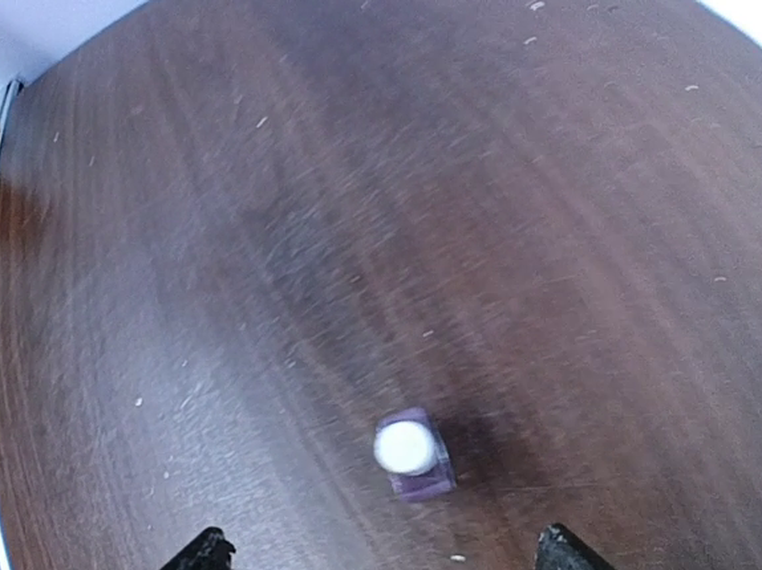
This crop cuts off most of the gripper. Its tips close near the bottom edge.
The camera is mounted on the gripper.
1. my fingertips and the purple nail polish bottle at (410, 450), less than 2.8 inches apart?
Yes
